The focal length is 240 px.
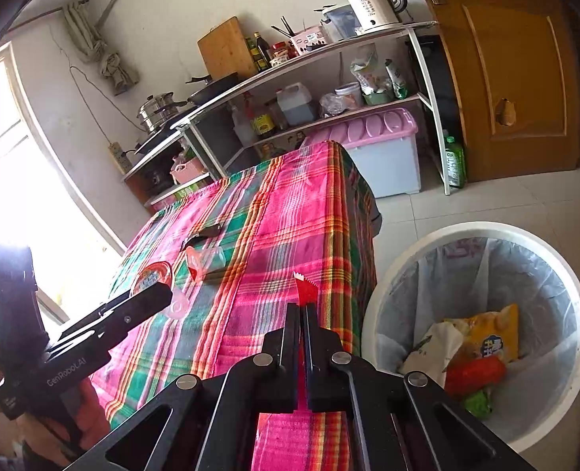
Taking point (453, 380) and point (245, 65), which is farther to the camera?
point (245, 65)

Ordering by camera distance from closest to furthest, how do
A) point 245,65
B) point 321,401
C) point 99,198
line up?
point 321,401
point 245,65
point 99,198

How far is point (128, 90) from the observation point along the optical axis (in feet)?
4.178

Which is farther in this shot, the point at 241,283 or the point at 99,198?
the point at 99,198

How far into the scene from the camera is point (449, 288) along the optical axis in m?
0.257

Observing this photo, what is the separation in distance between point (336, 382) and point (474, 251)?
0.855 ft

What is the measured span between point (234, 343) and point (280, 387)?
152 mm

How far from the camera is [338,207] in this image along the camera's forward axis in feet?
0.953

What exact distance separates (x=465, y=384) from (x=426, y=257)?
165 mm

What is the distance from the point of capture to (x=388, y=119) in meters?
0.952

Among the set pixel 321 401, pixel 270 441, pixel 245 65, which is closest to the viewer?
pixel 321 401

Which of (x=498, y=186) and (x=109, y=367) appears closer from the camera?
(x=109, y=367)

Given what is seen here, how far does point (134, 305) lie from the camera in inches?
5.15

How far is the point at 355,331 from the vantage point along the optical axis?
0.186 meters

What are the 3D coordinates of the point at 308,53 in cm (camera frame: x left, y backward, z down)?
(-5.7, -65.8, -61.9)

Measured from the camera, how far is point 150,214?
1499 mm

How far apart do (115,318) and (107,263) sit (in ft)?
7.279

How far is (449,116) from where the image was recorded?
2.557 ft

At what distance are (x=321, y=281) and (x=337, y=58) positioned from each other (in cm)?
126.3

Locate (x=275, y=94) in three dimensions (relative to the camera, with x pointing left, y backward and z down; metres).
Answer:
(0.080, -1.159, -0.760)

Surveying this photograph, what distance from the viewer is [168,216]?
0.599 meters

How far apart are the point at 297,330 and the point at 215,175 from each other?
117.9 centimetres

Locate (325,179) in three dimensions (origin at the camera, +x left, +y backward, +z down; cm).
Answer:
(-5.2, -35.1, -8.3)
